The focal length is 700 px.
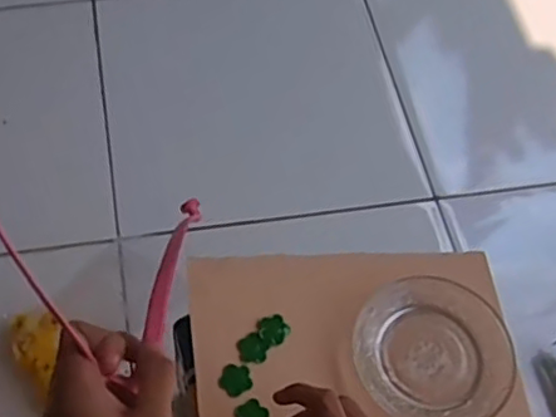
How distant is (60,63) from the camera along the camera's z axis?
0.914 meters

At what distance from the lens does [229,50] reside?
3.257 ft

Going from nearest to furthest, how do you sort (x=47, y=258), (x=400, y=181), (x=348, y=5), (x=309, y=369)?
(x=309, y=369), (x=47, y=258), (x=400, y=181), (x=348, y=5)

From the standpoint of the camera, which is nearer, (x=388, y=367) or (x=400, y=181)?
(x=388, y=367)

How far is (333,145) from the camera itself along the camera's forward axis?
94.1cm

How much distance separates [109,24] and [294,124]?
0.967 ft

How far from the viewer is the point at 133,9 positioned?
990 millimetres

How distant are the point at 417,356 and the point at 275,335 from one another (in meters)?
0.105

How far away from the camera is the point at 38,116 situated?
0.873 m

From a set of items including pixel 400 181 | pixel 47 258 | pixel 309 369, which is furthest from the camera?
pixel 400 181

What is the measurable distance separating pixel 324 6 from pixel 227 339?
0.646m

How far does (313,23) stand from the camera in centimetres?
101.6

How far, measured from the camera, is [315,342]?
20.87 inches

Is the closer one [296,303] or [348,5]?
[296,303]

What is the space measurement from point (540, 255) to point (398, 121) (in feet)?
0.800

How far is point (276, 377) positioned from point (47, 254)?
1.262ft

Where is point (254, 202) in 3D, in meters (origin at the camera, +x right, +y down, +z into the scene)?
(-0.031, -0.007, 0.890)

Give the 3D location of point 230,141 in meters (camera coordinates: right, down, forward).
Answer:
(-0.063, -0.089, 0.926)

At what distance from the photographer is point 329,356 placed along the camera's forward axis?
52.5 cm

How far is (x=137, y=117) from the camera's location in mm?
905

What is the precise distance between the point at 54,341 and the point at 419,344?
41.0 cm

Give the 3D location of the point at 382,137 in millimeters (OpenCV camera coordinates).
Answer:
(135, -93, 939)
